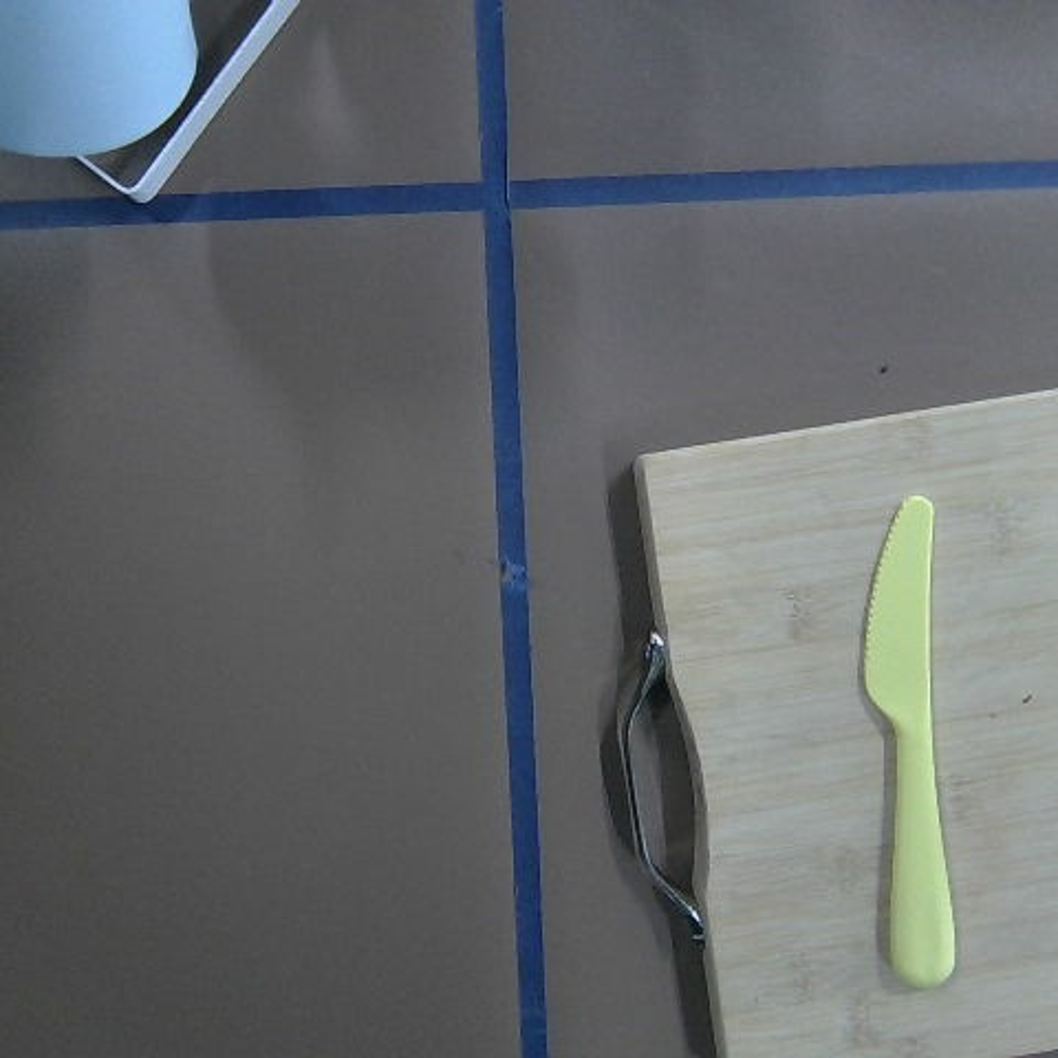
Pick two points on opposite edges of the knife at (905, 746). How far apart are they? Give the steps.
Real span ≈ 17.1 cm
Edge pixels: (894, 515), (918, 986)
Apparent span = √((918 - 894)² + (986 - 515)²) = 472 px
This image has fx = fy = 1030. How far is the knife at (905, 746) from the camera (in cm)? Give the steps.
Depth = focal length · real span / apparent span = 1030 · 17.1 / 472 = 37.3 cm
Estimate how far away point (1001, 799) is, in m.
0.370
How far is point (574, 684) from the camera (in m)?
0.375
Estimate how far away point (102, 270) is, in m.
0.362
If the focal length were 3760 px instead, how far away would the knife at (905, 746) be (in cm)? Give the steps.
Depth = focal length · real span / apparent span = 3760 · 17.1 / 472 = 136.2 cm
